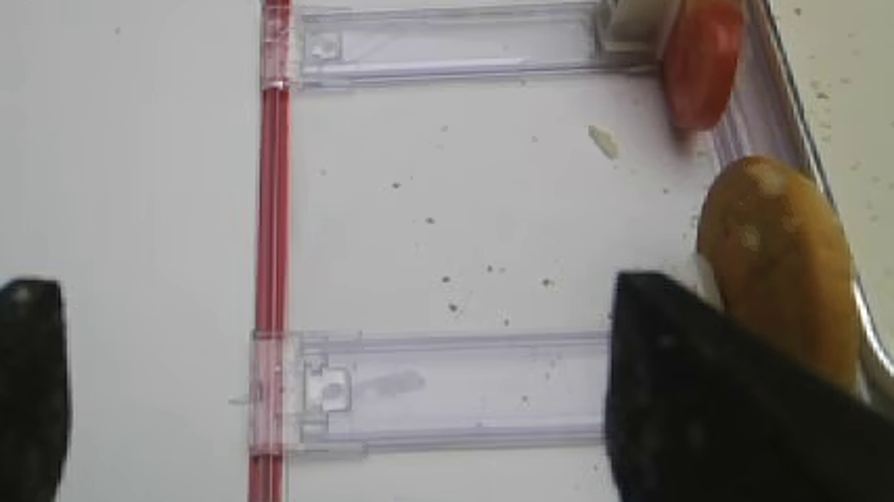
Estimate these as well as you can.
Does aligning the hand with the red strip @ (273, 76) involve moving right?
no
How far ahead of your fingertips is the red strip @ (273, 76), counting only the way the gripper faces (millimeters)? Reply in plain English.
The red strip @ (273, 76) lies ahead of the gripper tips, along the gripper axis, by 276 mm.
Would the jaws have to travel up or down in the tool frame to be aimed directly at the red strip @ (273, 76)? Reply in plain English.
For pointing at the red strip @ (273, 76), the required vertical shift in the gripper frame is down.
